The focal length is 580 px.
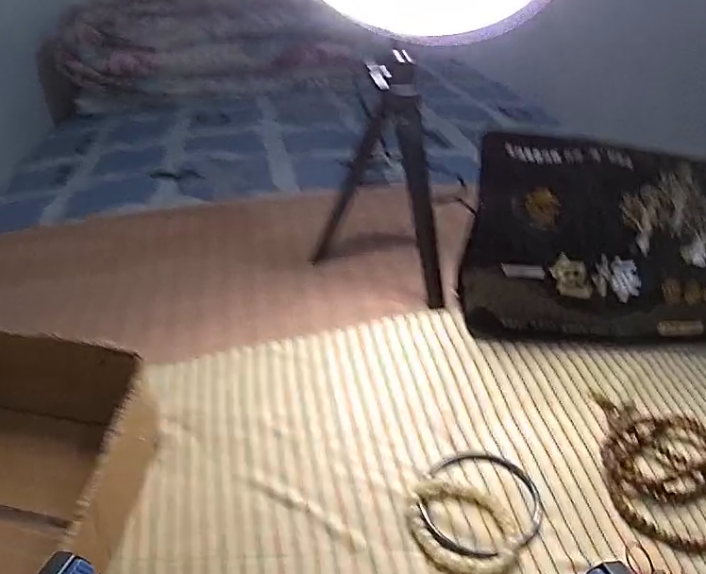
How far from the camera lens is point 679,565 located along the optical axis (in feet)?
0.838

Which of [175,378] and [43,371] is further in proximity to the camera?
[175,378]

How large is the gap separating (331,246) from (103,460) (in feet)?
1.143

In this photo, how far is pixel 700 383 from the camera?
38.6 cm

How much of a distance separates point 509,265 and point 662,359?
0.149 m

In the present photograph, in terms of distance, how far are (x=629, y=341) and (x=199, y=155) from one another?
630 mm

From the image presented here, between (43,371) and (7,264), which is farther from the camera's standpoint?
(7,264)

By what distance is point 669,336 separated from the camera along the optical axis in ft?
1.376

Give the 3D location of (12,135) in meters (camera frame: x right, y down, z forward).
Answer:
(-0.589, -0.294, 0.881)

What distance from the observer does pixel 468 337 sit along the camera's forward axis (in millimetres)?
424

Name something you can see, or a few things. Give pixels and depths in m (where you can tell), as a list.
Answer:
- black tripod (410, 135): 0.442 m
- thin dark metal bangle (485, 505)

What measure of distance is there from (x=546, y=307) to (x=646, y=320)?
0.287 ft

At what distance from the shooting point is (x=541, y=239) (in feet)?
1.301

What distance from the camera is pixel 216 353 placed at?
0.410 m

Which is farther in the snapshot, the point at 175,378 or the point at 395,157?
the point at 395,157

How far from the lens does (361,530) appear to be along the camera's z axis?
11.04 inches

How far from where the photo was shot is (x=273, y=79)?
1152mm

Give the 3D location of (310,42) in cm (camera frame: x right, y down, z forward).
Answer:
(-8.1, -51.2, 113.1)
